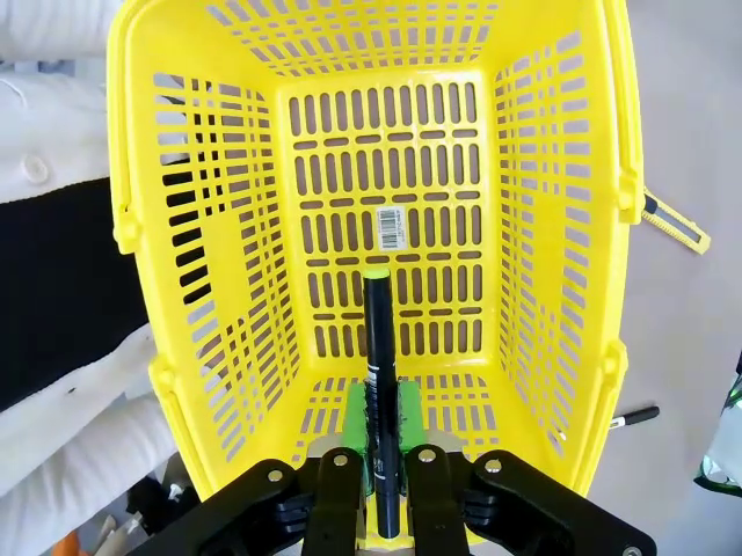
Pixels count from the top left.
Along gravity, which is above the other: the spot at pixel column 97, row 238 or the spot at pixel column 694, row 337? the spot at pixel column 97, row 238
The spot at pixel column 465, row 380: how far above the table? 3.0 centimeters
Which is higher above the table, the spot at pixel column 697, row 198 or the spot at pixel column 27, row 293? the spot at pixel column 27, row 293
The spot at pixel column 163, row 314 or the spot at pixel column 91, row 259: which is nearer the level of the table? the spot at pixel column 91, row 259
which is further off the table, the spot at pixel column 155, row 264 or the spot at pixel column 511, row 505 the spot at pixel column 511, row 505
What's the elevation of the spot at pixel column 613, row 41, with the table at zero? 18.9 centimeters
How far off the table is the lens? 37.2 centimeters
